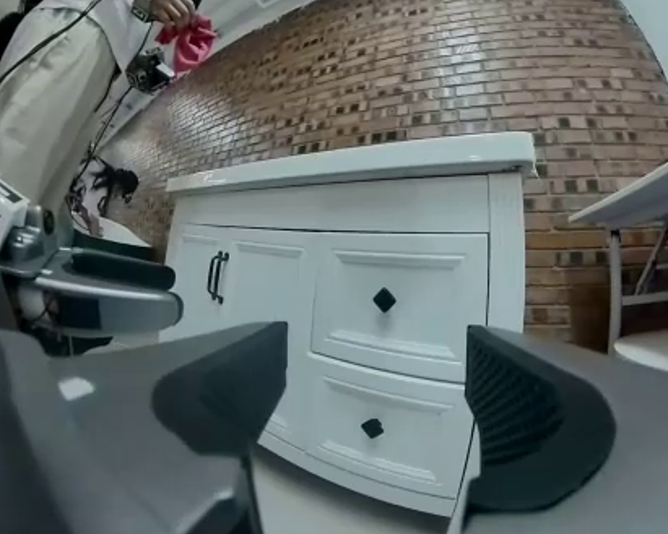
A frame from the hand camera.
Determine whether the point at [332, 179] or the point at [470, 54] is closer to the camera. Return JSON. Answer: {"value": "point at [332, 179]"}
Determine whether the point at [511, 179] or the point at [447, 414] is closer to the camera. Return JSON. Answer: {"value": "point at [511, 179]"}
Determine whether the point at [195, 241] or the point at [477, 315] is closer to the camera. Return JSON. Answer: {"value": "point at [477, 315]"}
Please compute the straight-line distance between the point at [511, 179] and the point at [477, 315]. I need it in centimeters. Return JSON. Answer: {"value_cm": 20.3}
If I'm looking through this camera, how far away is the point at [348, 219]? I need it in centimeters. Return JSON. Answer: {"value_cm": 42.6}
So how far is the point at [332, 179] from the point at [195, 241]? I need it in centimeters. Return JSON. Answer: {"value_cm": 49.3}
